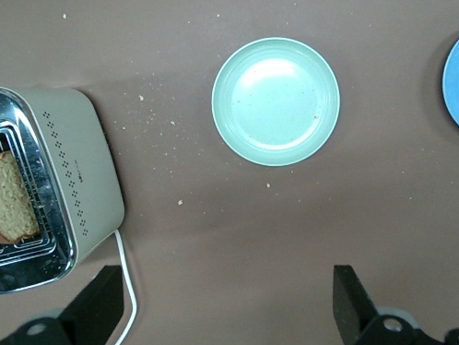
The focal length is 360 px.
### Which side of the gripper, left or right, faces away from the toaster in the camera image?
Right.

### Which of the gripper's sides, right or left, faces the toaster from the wrist camera's view?
Left.

